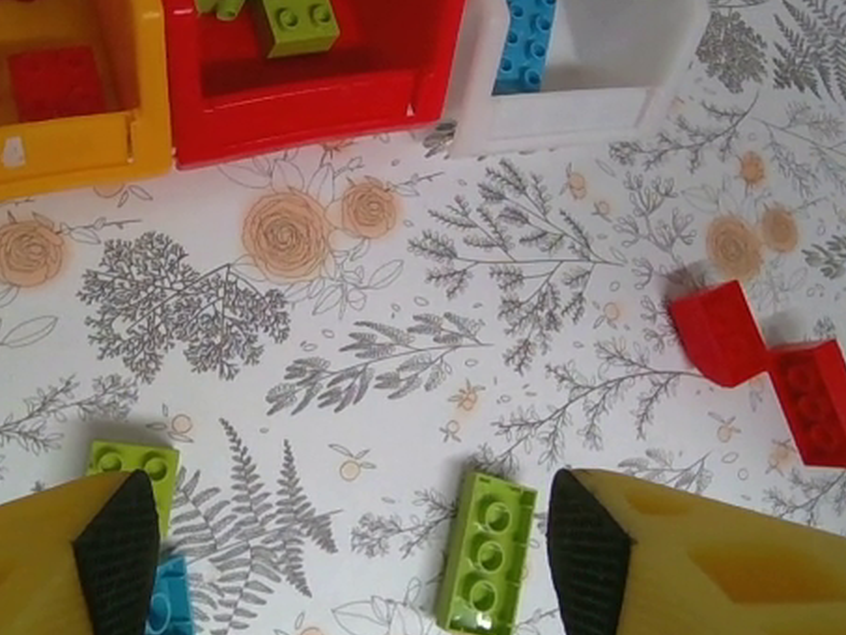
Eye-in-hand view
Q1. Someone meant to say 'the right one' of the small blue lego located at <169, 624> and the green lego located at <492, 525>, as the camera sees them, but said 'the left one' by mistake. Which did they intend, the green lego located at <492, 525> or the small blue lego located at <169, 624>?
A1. the green lego

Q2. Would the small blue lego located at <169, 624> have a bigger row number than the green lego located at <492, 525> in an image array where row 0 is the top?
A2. yes

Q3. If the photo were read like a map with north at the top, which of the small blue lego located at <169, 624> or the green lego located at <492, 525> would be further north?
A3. the green lego

